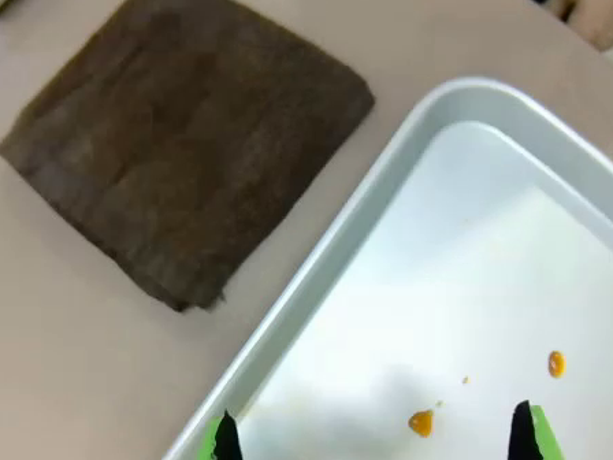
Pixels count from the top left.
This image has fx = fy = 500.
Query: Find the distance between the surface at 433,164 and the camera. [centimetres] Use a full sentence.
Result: The surface at 433,164 appears at a camera distance of 26.9 centimetres.
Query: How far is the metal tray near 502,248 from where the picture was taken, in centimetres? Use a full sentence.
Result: In camera coordinates, the metal tray near 502,248 has a depth of 26.0 centimetres.
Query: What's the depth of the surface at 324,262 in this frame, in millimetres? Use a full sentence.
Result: In camera coordinates, the surface at 324,262 has a depth of 232 millimetres.
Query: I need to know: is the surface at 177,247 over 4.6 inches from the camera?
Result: yes
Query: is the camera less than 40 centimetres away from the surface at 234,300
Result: yes
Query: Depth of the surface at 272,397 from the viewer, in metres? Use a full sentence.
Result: The z-distance from the camera to the surface at 272,397 is 0.235 metres.
